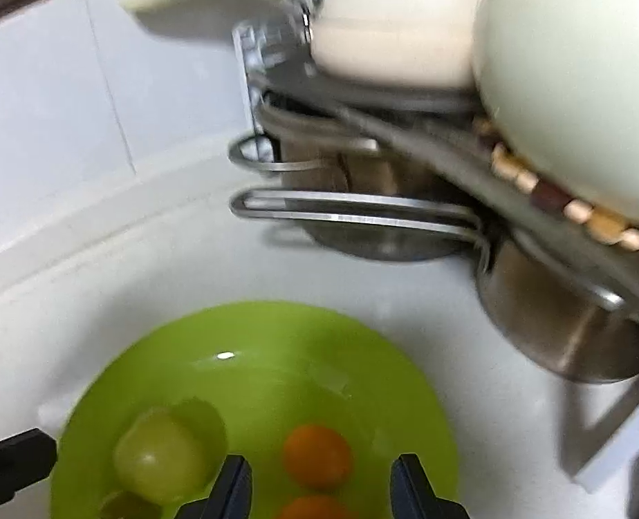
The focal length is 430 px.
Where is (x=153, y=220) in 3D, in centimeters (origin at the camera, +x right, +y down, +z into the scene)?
(-16.5, -4.5, 40.8)

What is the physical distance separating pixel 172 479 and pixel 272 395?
8.2 centimetres

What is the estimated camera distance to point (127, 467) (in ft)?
0.548

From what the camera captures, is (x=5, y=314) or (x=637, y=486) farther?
(x=5, y=314)

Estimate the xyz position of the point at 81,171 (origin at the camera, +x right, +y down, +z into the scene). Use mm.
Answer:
(-225, -96, 362)

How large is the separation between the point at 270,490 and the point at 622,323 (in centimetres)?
21.3

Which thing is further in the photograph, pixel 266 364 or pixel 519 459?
pixel 266 364

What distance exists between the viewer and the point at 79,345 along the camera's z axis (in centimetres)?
28.5

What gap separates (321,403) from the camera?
9.06 inches

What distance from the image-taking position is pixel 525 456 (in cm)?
19.8

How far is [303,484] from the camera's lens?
0.574 feet

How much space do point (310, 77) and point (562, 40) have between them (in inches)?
8.15

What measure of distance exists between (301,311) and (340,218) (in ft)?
0.206

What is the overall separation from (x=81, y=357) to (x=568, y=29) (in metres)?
0.340

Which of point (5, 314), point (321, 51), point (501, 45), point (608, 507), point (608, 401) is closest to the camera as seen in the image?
point (501, 45)

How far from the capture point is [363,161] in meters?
0.271

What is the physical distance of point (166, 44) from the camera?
0.340 metres

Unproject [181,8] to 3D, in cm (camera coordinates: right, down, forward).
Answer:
(-12.1, -23.5, 32.6)

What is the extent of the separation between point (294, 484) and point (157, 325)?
0.533ft

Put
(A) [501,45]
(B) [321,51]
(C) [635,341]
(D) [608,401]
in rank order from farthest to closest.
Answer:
(B) [321,51]
(D) [608,401]
(C) [635,341]
(A) [501,45]

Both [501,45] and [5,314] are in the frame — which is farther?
[5,314]

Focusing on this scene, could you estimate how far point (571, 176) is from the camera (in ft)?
0.476

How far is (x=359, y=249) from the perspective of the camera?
0.325m
